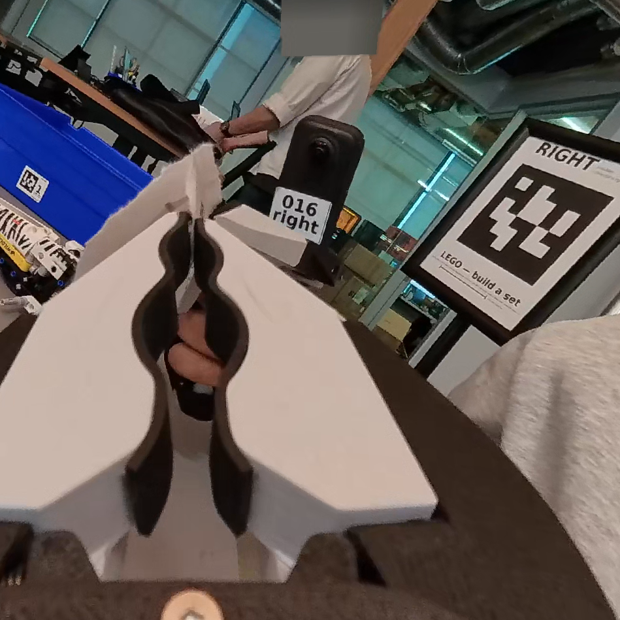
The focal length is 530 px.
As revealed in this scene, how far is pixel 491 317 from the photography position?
0.835 m

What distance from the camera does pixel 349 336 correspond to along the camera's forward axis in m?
0.095

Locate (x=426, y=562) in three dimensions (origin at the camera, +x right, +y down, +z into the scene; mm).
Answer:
(12, 28, 66)

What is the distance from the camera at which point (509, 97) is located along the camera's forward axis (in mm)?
4441

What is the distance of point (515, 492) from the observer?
0.249 ft

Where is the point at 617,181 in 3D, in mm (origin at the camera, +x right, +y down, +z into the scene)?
(389, -179, 793)

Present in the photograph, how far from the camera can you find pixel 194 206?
5.33 inches

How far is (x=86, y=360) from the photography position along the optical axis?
0.081 meters

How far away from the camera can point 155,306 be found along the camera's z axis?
0.096 m

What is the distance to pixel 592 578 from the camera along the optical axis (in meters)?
0.069

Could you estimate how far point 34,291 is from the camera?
38.2 centimetres

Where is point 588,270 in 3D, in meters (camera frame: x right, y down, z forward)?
(0.343, -0.059, 0.776)
